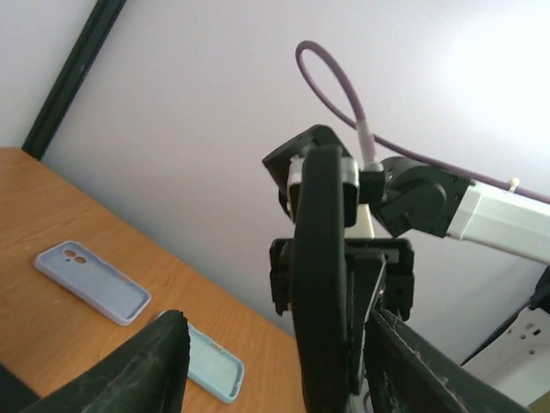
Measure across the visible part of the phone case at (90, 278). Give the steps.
True size ≈ 15.2 cm
Endpoints: (48, 249), (139, 311)
Size in pixels = √((139 - 48)² + (311 - 249)²) = 110 px
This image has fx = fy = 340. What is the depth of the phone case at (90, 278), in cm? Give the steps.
Depth = focal length · true size / size in pixels = 340 · 15.2 / 110 = 47.0 cm
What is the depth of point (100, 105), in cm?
66.3
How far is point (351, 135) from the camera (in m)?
0.632
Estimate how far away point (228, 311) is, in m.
0.625
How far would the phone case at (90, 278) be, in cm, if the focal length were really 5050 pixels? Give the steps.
Depth = focal length · true size / size in pixels = 5050 · 15.2 / 110 = 697.8 cm
